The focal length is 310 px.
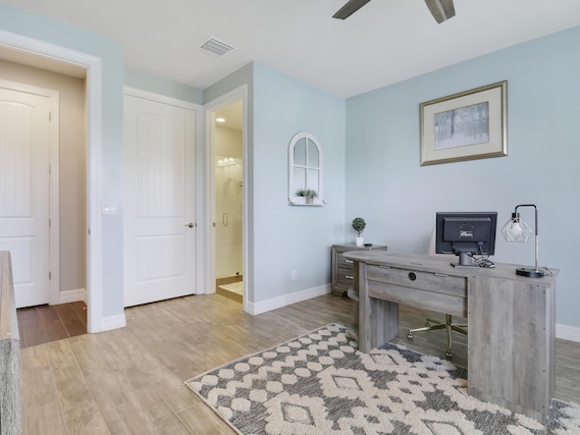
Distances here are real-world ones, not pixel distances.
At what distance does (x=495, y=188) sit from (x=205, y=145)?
3.41 m

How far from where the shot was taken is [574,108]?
8.39ft

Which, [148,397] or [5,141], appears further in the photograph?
[5,141]

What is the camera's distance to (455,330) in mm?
2618

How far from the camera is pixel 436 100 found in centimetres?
341

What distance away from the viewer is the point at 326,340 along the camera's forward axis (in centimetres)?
260

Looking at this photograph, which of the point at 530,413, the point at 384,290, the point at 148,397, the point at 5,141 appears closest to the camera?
the point at 530,413

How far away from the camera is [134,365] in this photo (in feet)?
7.43

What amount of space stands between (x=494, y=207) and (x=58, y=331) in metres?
4.30

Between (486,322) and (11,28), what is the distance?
3986 mm

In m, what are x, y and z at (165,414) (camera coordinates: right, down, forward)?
(-0.67, 1.07, 1.72)

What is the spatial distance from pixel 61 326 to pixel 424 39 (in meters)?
4.36

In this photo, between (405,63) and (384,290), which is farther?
(405,63)

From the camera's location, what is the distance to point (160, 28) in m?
2.78

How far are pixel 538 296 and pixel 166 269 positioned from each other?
12.0 feet

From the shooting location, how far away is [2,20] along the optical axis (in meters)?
2.50

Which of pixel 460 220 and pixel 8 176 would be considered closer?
pixel 460 220

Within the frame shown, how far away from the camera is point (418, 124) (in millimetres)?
3599

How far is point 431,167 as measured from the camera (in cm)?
349

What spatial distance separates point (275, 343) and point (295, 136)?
7.75ft

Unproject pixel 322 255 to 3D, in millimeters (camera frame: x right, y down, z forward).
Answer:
(445, 506, 4135)

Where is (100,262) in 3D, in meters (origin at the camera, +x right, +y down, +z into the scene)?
(-1.71, 0.41, 2.88)

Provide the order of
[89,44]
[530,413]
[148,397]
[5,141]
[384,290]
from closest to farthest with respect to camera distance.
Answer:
[530,413] < [148,397] < [384,290] < [89,44] < [5,141]
